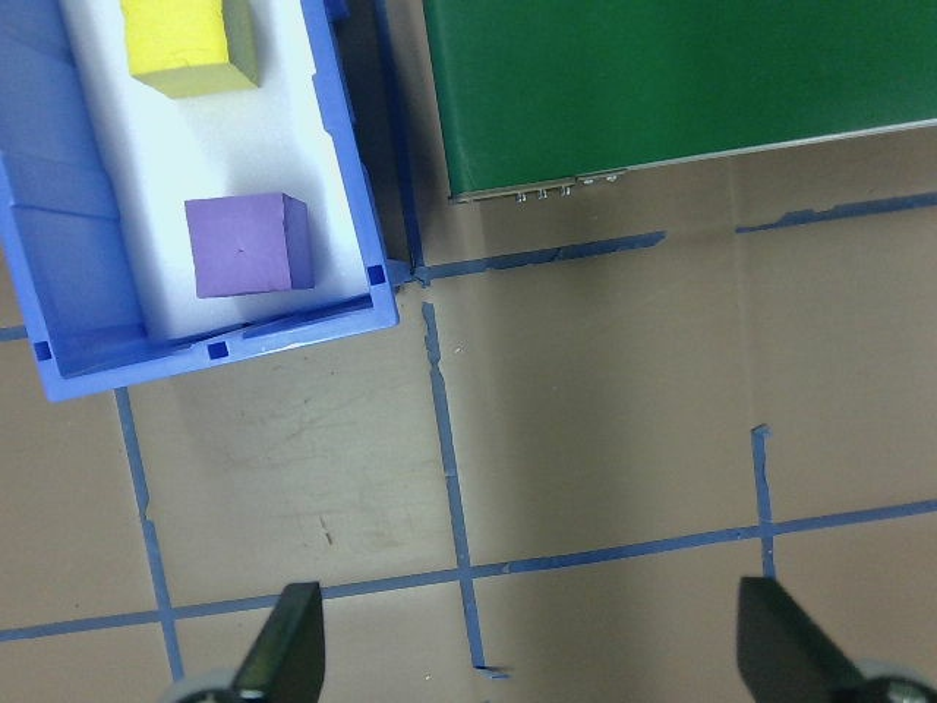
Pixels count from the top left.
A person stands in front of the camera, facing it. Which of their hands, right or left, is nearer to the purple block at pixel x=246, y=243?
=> right
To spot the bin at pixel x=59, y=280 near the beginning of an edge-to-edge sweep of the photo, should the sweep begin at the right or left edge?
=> left
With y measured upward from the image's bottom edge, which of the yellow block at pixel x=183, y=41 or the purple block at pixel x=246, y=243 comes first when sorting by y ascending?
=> the purple block
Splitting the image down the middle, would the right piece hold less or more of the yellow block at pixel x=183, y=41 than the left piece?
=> less
